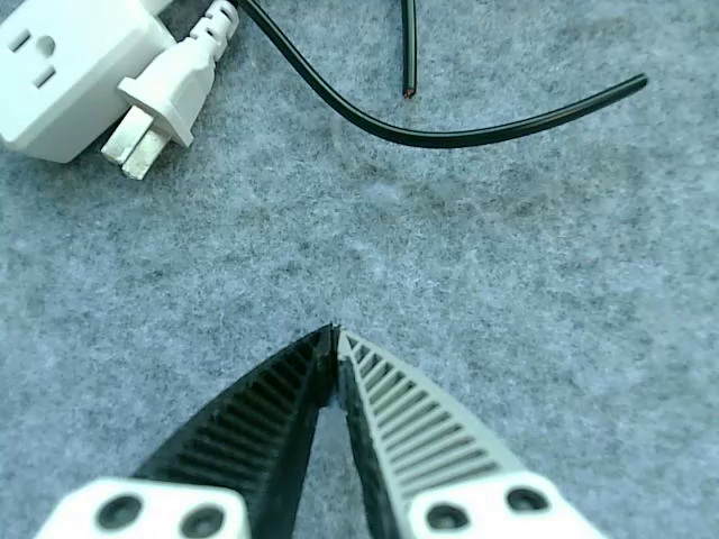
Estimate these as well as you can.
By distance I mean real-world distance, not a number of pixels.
Point (107,310) from point (47,160), distance?
About 47 mm.
How far does the camera sit from point (47,160)?
About 144 mm.
Estimate depth: point (362,376).
About 105 mm.
Please tell me the depth of point (562,193) as seen from the camera.
About 133 mm.
i need the depth for point (417,255)
About 134 mm.
Checking: how far is point (79,197) from my camera right now?
About 142 mm.
Point (283,411) — depth?
About 98 mm.
